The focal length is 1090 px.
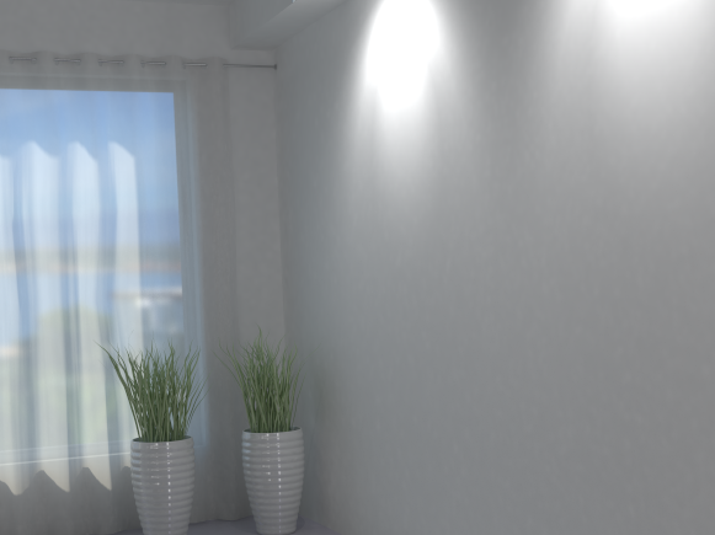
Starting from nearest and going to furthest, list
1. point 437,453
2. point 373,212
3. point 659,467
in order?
point 659,467 < point 437,453 < point 373,212

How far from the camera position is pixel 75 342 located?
6.92 meters

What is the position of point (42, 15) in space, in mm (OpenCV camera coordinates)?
(-2034, -1630, 6969)

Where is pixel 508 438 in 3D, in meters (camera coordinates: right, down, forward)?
(0.68, 0.77, 4.95)

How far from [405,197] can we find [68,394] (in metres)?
2.61

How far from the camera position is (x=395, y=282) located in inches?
234

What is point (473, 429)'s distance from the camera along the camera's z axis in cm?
524

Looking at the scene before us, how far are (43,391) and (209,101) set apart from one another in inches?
87.1

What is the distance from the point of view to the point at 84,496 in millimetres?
6916

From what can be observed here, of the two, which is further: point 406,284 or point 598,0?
point 406,284

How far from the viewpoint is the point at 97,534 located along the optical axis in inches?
272

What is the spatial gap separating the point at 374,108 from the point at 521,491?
2341mm

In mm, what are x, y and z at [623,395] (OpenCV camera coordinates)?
(1005, 487, 4209)

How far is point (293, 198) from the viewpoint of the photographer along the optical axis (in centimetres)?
732

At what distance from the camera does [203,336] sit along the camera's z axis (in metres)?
7.30

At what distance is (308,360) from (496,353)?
235cm

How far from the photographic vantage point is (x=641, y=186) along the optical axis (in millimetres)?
4080

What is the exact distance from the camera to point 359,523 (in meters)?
6.49

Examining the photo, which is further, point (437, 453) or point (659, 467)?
point (437, 453)

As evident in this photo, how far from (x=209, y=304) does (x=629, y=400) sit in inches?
146

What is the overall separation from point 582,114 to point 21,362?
398cm

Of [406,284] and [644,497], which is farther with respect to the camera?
[406,284]

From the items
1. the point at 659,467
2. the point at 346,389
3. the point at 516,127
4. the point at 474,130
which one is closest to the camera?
the point at 659,467
